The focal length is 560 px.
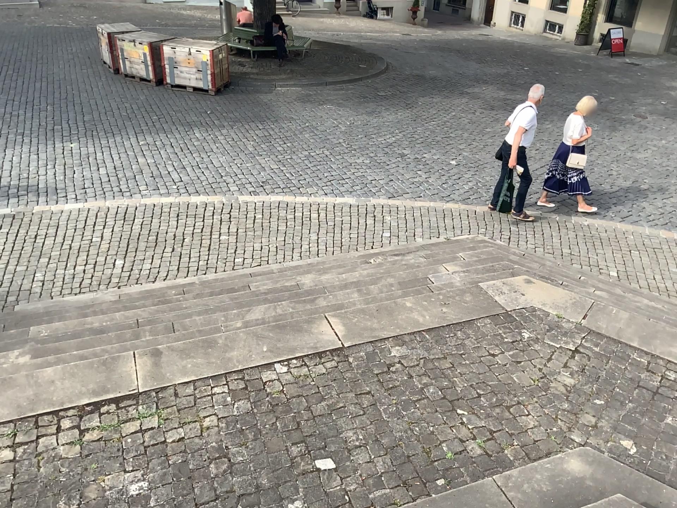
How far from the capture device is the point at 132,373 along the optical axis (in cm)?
313

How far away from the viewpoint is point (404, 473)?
2.60 m

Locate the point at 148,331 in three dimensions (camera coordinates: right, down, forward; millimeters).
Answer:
(-1319, 545, 4004)

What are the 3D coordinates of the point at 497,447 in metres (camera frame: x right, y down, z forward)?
(0.81, 0.95, 2.77)

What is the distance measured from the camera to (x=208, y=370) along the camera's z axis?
3141mm

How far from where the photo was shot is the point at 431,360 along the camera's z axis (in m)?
3.33

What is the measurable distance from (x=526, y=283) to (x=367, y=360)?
1522mm

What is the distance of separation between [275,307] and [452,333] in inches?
55.5

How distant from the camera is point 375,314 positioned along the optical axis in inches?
148

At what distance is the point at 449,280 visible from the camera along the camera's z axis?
445 cm

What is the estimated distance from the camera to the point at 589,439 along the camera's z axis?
2.81 m

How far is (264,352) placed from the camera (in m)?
3.35

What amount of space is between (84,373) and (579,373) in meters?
2.82

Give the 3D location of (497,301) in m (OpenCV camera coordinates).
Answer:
(1.14, 0.33, 3.90)

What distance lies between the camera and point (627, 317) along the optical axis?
374 cm

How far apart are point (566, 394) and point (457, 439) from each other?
0.75 m
